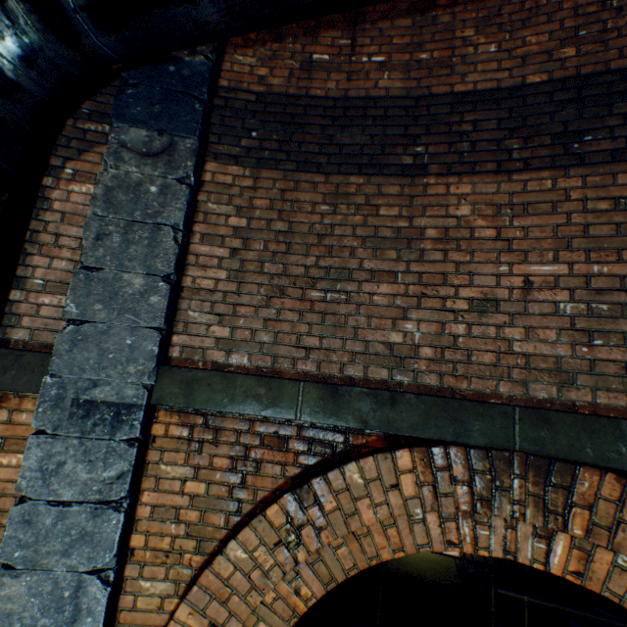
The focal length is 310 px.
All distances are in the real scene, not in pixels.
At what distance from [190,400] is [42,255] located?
1585 millimetres

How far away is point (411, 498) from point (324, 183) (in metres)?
2.40

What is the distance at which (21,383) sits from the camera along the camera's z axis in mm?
2127

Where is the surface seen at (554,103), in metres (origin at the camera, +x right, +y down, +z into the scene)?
(1.82, -1.59, 2.37)

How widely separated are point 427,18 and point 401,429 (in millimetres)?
3511

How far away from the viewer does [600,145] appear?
2.21m

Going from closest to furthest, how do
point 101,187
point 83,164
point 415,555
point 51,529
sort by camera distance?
point 51,529
point 101,187
point 83,164
point 415,555

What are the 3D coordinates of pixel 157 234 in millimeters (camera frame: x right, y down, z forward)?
(-1157, -584, 2320)

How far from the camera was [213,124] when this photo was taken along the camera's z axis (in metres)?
2.72

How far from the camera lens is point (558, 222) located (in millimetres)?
2195

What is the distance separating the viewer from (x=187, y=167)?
2.43 metres

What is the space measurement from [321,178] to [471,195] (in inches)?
46.7

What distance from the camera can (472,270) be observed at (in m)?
2.29

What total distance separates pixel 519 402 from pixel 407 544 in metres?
1.19

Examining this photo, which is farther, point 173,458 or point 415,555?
point 415,555

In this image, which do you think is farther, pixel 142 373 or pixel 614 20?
pixel 614 20

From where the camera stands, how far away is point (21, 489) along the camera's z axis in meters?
1.96

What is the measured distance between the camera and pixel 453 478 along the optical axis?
1951 millimetres

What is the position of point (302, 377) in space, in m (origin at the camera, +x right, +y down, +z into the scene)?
(-0.08, 0.48, 2.35)

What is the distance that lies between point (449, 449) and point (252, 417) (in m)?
1.35

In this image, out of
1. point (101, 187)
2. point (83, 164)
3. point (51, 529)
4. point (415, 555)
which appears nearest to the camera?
point (51, 529)

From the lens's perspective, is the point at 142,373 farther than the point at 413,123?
No

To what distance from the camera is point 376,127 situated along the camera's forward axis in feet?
8.73
